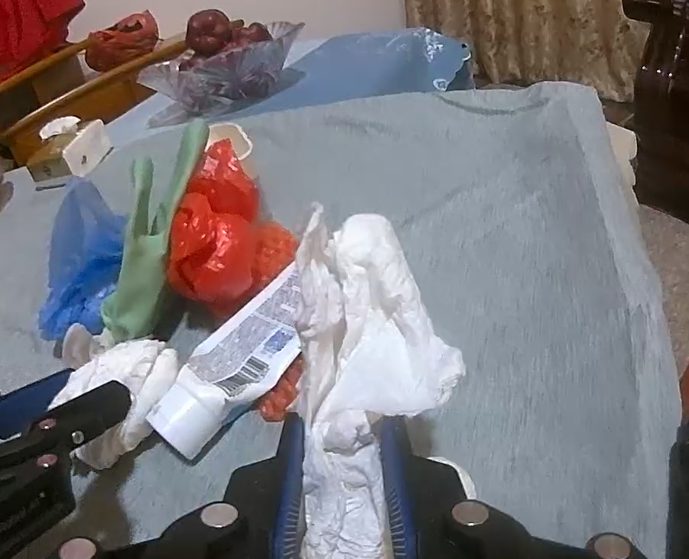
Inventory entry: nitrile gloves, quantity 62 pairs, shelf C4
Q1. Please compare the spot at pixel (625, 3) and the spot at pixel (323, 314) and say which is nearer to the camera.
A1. spot at pixel (323, 314)

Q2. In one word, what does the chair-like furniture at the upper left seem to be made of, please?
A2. Wood

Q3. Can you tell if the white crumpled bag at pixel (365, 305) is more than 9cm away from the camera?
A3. yes

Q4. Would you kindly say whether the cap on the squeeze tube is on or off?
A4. The cap is on the tube.

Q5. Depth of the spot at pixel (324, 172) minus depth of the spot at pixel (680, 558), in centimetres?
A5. 27.3

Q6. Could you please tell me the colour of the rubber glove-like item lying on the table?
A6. Light green

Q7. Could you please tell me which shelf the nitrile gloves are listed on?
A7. The nitrile gloves are listed on shelf C4.

